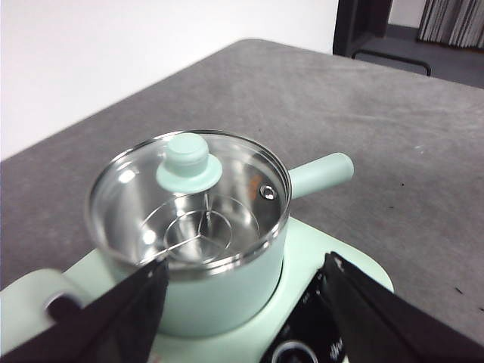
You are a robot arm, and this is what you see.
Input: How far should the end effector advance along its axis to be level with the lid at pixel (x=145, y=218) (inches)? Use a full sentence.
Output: For the fingertips to be even with the lid at pixel (x=145, y=218), the arm must advance 6.7 inches.
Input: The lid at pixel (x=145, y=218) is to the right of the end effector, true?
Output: No.
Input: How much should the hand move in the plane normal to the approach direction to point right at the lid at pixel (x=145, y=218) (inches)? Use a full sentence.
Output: To line the gripper up with the lid at pixel (x=145, y=218) in its own frame, it should move 3.6 inches to the left and 2.7 inches down.
